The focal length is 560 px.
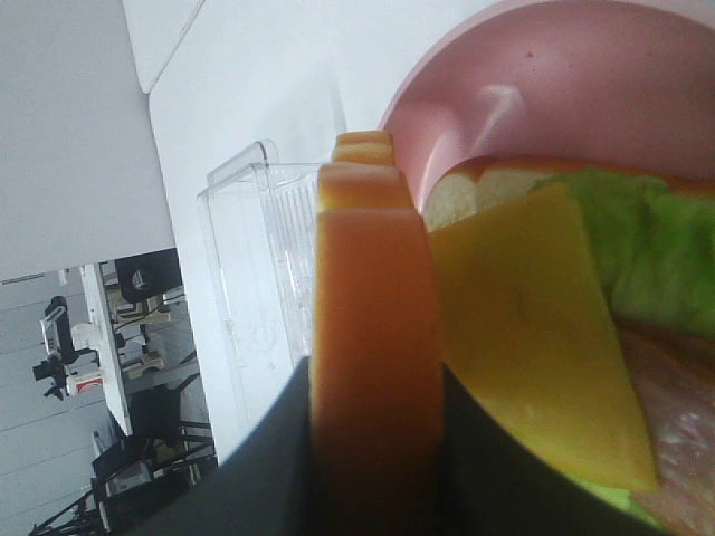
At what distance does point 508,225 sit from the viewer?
0.164 metres

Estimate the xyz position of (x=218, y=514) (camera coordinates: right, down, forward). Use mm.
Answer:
(-16, 30, 64)

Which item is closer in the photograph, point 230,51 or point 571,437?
point 571,437

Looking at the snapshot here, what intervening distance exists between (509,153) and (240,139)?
0.290 metres

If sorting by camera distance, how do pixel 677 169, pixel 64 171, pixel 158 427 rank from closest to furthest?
pixel 677 169, pixel 64 171, pixel 158 427

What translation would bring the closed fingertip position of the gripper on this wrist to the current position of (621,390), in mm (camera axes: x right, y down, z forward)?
(66, 4, 21)

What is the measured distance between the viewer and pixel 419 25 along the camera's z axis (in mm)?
242

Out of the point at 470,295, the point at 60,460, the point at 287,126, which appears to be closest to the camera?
the point at 470,295

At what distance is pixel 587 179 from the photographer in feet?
0.481

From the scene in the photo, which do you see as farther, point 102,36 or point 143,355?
point 143,355

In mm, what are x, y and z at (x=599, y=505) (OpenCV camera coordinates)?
(27, 29, 64)

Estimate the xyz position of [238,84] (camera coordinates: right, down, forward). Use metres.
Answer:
(-0.090, -0.124, 0.426)

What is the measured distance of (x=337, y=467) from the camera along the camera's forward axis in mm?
75

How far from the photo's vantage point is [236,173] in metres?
0.314

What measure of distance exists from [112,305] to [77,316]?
22.4cm

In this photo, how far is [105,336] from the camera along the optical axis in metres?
2.032

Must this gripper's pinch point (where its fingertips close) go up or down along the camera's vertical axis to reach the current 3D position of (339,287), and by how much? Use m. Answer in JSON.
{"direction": "up", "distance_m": 0.026}

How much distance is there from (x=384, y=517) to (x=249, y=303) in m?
0.373

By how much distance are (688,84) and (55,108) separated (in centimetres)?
67.4

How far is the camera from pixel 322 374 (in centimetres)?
7.7

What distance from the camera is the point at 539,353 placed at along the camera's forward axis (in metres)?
0.161

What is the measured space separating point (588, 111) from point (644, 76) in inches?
0.79

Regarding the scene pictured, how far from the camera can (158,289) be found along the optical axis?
4.584 feet

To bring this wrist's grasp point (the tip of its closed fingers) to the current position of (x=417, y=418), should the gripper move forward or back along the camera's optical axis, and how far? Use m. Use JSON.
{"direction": "back", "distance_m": 0.044}

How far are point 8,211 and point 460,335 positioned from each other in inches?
23.86

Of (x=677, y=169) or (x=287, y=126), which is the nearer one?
(x=677, y=169)

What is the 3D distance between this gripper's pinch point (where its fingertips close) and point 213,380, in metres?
0.585
